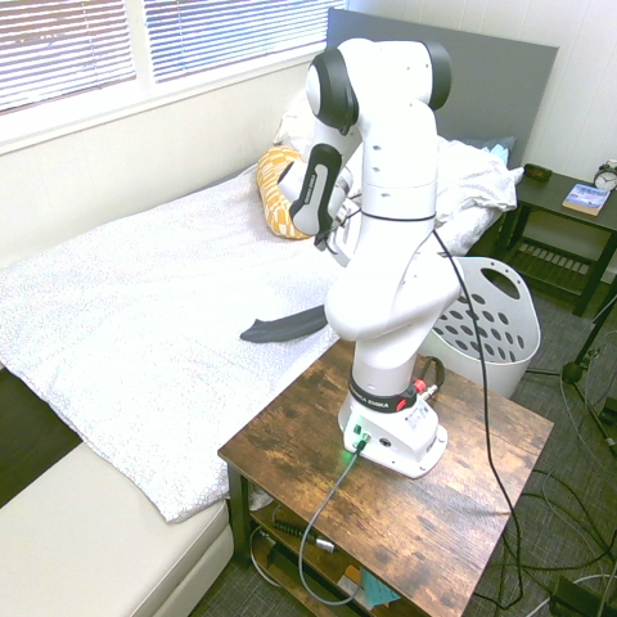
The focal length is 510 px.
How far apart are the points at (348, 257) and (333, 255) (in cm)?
3.7
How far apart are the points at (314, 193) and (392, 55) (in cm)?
33.9
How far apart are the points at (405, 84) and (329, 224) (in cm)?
40.3
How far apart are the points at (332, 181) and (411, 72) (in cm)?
28.7
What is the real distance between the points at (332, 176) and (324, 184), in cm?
2.6
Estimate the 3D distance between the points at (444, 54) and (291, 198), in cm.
52.0
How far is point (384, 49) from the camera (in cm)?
70.7
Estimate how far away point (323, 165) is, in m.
0.94
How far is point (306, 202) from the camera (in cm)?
103.4
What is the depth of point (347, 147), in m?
0.92
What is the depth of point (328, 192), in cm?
99.1
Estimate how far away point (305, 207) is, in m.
1.05
